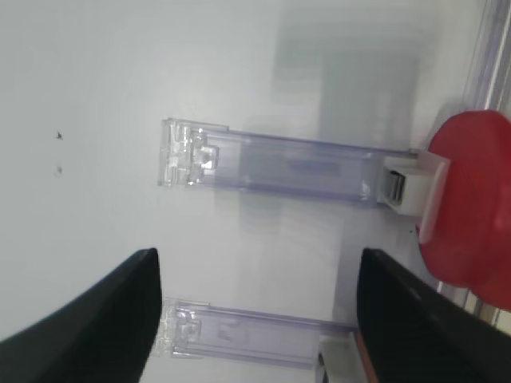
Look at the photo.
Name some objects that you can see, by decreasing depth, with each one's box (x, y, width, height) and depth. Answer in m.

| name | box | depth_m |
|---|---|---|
| clear plastic rail | [159, 119, 255, 86] | 0.230 |
| red round object | [421, 111, 90, 198] | 0.160 |

